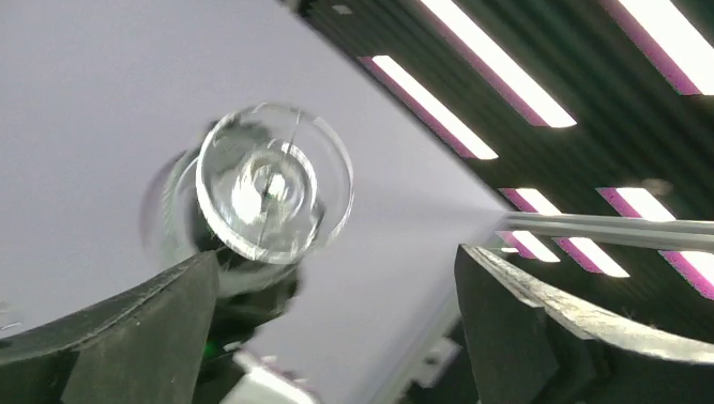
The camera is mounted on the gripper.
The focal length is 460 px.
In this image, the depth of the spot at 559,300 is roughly 9.5 centimeters.
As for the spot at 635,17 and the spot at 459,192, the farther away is the spot at 635,17.
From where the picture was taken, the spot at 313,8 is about 357.6 centimeters away.
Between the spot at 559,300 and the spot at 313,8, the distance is 382.8 centimeters.
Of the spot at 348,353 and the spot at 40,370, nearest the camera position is the spot at 40,370.
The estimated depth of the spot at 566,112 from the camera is 249.1 centimeters.
